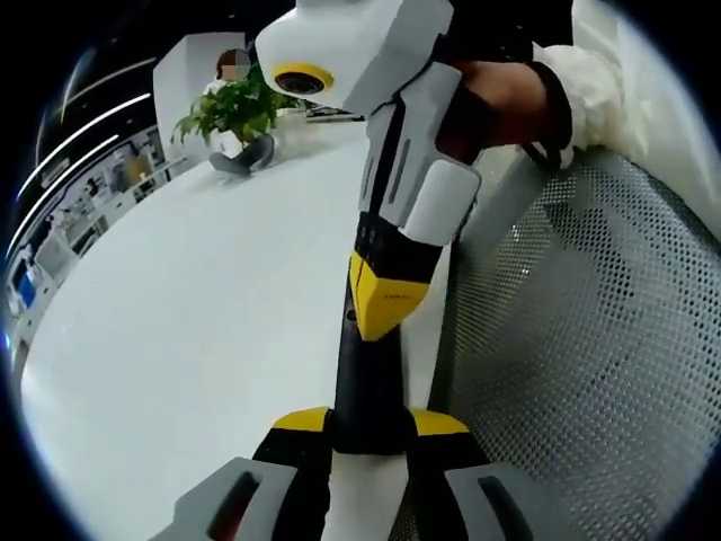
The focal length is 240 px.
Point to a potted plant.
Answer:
(231, 107)

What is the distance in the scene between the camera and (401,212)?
0.257ft

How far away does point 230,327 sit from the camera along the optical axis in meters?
0.167

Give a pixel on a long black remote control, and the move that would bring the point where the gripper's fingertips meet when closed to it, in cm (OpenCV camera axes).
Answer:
(367, 377), offset (0.0, -0.6, -1.0)

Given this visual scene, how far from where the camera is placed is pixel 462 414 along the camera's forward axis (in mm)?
120

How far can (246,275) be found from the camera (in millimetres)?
211

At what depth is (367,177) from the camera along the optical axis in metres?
0.115

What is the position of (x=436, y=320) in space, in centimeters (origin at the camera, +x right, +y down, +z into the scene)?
(4.6, 2.3, 16.7)

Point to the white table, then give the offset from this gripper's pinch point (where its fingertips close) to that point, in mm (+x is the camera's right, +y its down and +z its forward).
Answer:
(192, 316), offset (-166, -25, 50)

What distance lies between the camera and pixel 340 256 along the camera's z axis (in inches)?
8.88

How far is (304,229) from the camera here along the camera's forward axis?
0.867 ft

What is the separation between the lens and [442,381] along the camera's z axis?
138 mm

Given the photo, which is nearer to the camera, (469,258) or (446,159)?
(446,159)

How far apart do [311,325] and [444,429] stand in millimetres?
119

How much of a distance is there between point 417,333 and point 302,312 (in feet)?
0.287

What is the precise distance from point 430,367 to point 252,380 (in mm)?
117

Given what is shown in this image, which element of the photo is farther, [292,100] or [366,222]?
[292,100]

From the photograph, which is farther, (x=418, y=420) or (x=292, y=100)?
(x=292, y=100)

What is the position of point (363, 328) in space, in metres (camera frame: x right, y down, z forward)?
(-0.005, 0.020, 0.117)

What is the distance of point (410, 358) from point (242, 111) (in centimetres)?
64.6
